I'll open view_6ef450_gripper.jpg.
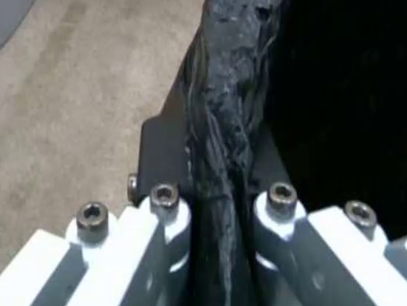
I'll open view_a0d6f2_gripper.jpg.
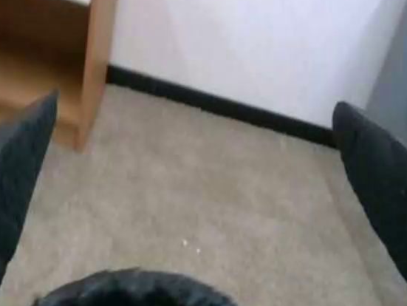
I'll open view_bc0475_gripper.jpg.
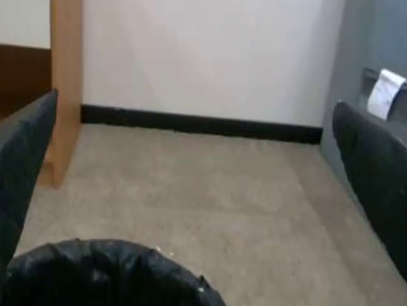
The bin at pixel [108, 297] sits 36 centimeters from the camera.
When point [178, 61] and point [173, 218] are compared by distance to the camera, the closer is point [173, 218].
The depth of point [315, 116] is 127 centimeters.
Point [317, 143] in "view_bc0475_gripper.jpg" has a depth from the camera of 129 centimeters.
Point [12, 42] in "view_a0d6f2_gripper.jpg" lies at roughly 96 centimeters from the camera.
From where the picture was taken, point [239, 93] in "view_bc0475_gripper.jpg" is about 121 centimeters away.
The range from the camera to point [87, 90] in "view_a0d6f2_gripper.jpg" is 79 centimeters.
